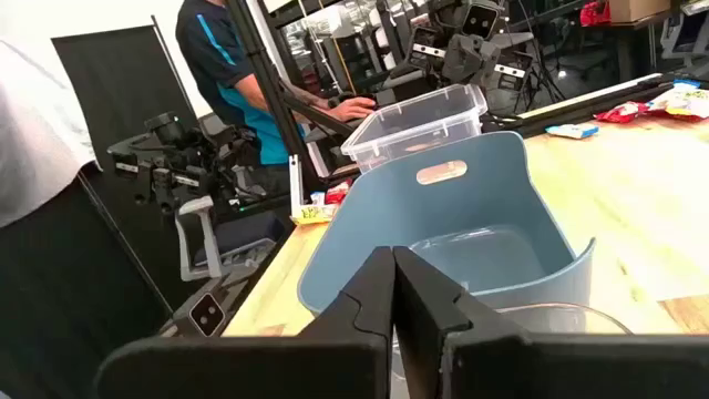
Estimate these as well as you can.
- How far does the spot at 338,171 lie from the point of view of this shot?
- 90.0 cm
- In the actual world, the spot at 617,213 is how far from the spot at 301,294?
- 36.2 cm
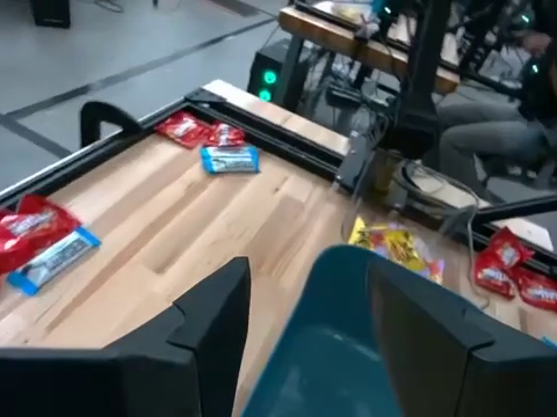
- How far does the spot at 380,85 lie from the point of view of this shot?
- 308.2 cm
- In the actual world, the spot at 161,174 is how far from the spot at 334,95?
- 228.1 cm
